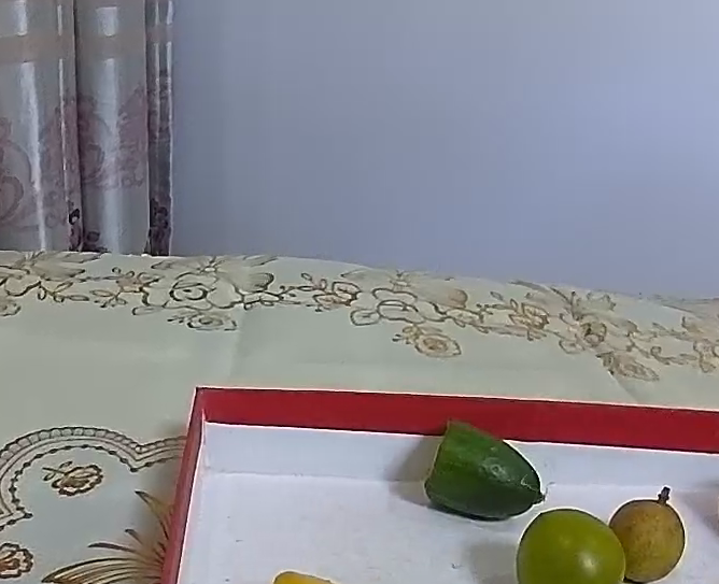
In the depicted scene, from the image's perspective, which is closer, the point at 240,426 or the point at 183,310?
the point at 240,426

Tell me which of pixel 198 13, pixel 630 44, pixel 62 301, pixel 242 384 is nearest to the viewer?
pixel 242 384

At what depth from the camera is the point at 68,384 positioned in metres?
0.35

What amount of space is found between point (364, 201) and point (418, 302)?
0.71m

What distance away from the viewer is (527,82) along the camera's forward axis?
1.06 meters

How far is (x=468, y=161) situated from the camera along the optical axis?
112.5 centimetres

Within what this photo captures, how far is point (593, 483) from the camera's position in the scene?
31.7cm

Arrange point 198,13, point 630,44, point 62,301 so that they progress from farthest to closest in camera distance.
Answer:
point 198,13 > point 630,44 > point 62,301

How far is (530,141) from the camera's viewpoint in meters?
1.09

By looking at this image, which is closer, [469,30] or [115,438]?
[115,438]

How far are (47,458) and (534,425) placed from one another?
19.3 centimetres

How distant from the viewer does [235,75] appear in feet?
3.90

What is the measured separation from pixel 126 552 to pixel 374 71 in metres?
0.97

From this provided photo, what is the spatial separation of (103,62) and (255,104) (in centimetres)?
27.5

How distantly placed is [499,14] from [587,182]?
0.25 m

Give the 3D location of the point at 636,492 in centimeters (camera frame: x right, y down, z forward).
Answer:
(11.8, 7.8, 31.5)

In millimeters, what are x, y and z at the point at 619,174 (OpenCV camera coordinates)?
(360, -166, 1061)

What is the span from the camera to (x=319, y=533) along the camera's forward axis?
26.9cm

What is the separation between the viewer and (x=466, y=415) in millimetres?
309

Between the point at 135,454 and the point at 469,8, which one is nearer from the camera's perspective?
the point at 135,454

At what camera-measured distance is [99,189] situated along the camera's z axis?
1.01 metres

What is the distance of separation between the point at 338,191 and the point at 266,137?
0.451 feet

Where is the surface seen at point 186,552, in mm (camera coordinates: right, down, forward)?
(-54, 83, 245)
